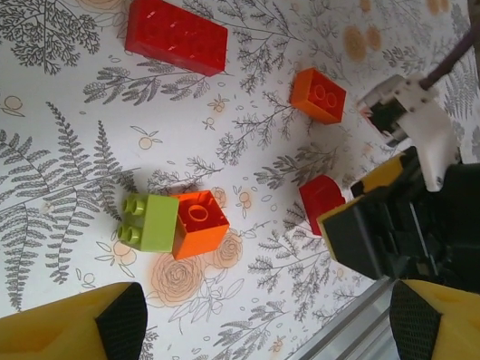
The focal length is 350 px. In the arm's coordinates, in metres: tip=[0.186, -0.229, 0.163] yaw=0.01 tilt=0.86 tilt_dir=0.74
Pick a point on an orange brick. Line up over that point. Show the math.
Orange brick: at (199, 223)
Spot straight below the gripper: (101, 243)
Offset right in the image: about 0.051 m
Offset up in the image: about 0.010 m
Image right, in the arm's axes = (cos(yaw), sin(yaw)) = (cos(0.01), sin(0.01)) = (1.000, 0.010)
Image up, in the arm's axes = (-sin(yaw), cos(yaw)) = (-0.010, 1.000)
Move = offset right * image right + offset up * image up = 0.051 * (1.000, 0.010) + 0.010 * (-0.010, 1.000) = (0.051, 0.011) m
Goal = tip + move = (0.186, -0.229) + (0.051, 0.011) = (0.237, -0.218) m
Distance to move = sqrt(0.051^2 + 0.011^2) = 0.052 m
Already lined up (within 0.02 m)? 0.052 >= 0.02, so no
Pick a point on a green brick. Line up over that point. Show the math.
Green brick: at (148, 222)
Spot straight below the gripper: (101, 243)
Offset right in the image: about 0.015 m
Offset up in the image: about 0.014 m
Image right, in the arm's axes = (cos(yaw), sin(yaw)) = (cos(0.01), sin(0.01)) = (1.000, 0.010)
Image up, in the arm's axes = (-sin(yaw), cos(yaw)) = (-0.010, 1.000)
Move = offset right * image right + offset up * image up = 0.015 * (1.000, 0.010) + 0.014 * (-0.010, 1.000) = (0.015, 0.014) m
Goal = tip + move = (0.186, -0.229) + (0.015, 0.014) = (0.201, -0.215) m
Distance to move = sqrt(0.015^2 + 0.014^2) = 0.021 m
Already lined up (within 0.02 m)? 0.021 >= 0.02, so no
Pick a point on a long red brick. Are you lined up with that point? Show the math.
Long red brick: at (177, 34)
Spot straight below the gripper: (101, 243)
Offset right in the image: about 0.036 m
Offset up in the image: about 0.131 m
Image right, in the arm's axes = (cos(yaw), sin(yaw)) = (cos(0.01), sin(0.01)) = (1.000, 0.010)
Image up, in the arm's axes = (-sin(yaw), cos(yaw)) = (-0.010, 1.000)
Move = offset right * image right + offset up * image up = 0.036 * (1.000, 0.010) + 0.131 * (-0.010, 1.000) = (0.035, 0.131) m
Goal = tip + move = (0.186, -0.229) + (0.035, 0.131) = (0.221, -0.098) m
Distance to move = sqrt(0.035^2 + 0.131^2) = 0.136 m
Lined up (within 0.02 m)? 0.136 >= 0.02, so no
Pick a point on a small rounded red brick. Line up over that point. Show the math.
Small rounded red brick: at (320, 202)
Spot straight below the gripper: (101, 243)
Offset right in the image: about 0.176 m
Offset up in the image: about 0.021 m
Image right, in the arm's axes = (cos(yaw), sin(yaw)) = (cos(0.01), sin(0.01)) = (1.000, 0.010)
Image up, in the arm's axes = (-sin(yaw), cos(yaw)) = (-0.010, 1.000)
Move = offset right * image right + offset up * image up = 0.176 * (1.000, 0.010) + 0.021 * (-0.010, 1.000) = (0.176, 0.023) m
Goal = tip + move = (0.186, -0.229) + (0.176, 0.023) = (0.362, -0.206) m
Distance to move = sqrt(0.176^2 + 0.023^2) = 0.177 m
Already lined up (within 0.02 m)? 0.177 >= 0.02, so no
